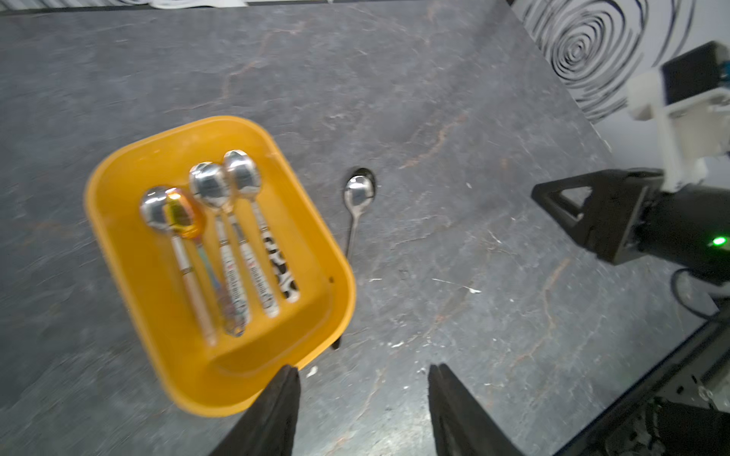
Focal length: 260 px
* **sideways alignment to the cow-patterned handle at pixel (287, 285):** left: 0.08 metres
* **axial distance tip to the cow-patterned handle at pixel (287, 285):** 0.16 metres
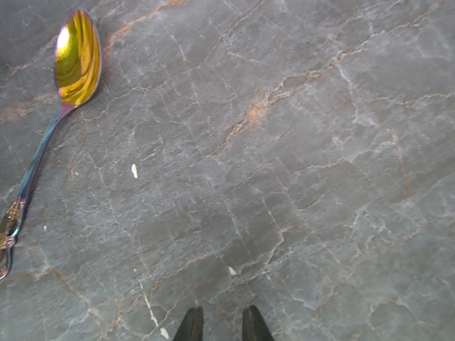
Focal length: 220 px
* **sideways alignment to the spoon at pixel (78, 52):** left: 0.09 metres
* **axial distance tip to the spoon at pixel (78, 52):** 0.09 metres
